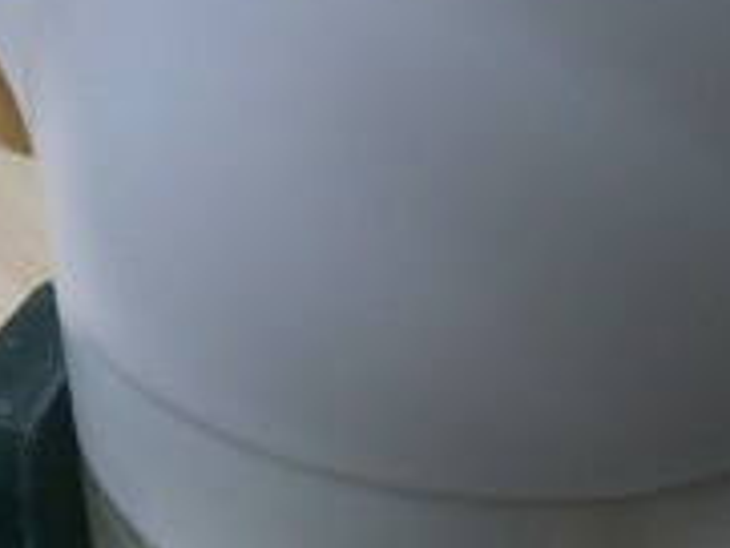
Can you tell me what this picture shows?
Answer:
A blurry close-up of a smooth, pale grey, rounded object with a curved line near its bottom, with a dark object at the lower left and a light tan surface behind.
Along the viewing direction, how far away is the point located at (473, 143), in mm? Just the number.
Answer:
42
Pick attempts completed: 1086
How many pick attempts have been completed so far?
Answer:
1086 pick attempts have been completed.
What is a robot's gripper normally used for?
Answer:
Grasping and holding objects
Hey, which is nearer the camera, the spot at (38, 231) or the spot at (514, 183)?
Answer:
spot at (514, 183)
